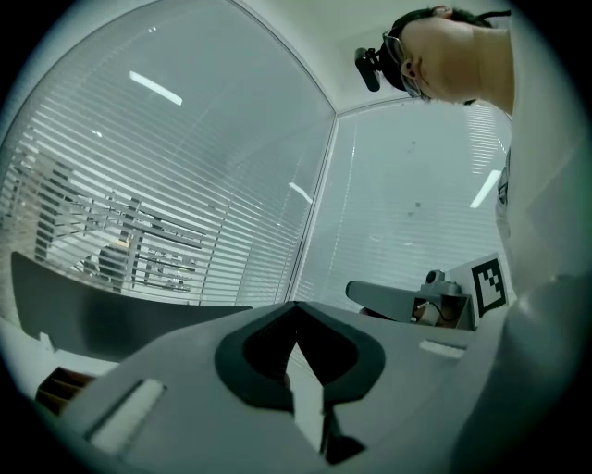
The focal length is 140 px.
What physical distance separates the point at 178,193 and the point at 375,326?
0.46 metres

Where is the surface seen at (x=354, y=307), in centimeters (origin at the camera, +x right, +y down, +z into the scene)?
(23.3, 29.4, 49.8)

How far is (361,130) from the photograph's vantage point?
28.45 inches

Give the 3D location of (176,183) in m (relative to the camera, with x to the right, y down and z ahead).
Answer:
(-0.320, -0.135, 0.292)

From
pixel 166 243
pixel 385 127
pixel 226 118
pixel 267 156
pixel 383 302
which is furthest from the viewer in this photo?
pixel 385 127

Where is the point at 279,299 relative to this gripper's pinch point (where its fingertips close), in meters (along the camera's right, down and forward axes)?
(-0.090, 0.266, 0.535)

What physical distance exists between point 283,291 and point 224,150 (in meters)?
0.64

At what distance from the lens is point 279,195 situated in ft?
1.90

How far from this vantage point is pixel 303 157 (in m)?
0.66

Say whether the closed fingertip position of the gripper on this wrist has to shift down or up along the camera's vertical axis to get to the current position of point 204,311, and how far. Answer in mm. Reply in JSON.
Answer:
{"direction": "down", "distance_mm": 179}

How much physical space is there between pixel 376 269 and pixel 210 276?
1.943 ft

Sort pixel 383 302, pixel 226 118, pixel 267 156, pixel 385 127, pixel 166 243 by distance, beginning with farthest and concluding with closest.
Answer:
pixel 385 127, pixel 267 156, pixel 226 118, pixel 166 243, pixel 383 302

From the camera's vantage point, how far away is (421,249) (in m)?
0.41

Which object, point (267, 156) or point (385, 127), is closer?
point (267, 156)

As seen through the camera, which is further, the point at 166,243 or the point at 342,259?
the point at 342,259

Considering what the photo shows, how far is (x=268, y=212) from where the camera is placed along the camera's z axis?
1.796 feet

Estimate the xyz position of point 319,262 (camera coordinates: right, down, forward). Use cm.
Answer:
(11.1, 13.5, 65.7)

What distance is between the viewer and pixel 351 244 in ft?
1.92

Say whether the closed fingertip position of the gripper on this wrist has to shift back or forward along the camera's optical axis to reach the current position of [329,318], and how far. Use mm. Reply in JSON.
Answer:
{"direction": "back", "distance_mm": 38}

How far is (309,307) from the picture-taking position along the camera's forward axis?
91mm

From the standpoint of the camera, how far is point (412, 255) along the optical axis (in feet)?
1.39

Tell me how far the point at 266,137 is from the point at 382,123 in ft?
2.35

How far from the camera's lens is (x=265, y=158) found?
19.57 inches

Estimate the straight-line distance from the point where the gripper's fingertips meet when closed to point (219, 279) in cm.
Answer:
42.0

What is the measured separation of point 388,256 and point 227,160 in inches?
26.16

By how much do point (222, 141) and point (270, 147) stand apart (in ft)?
0.65

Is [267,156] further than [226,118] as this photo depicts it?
Yes
